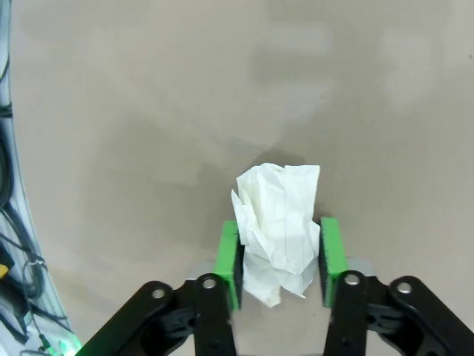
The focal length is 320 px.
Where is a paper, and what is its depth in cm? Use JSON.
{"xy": [273, 200], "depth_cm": 12.4}
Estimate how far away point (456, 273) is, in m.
0.152
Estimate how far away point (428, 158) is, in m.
0.139
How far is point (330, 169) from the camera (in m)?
0.147
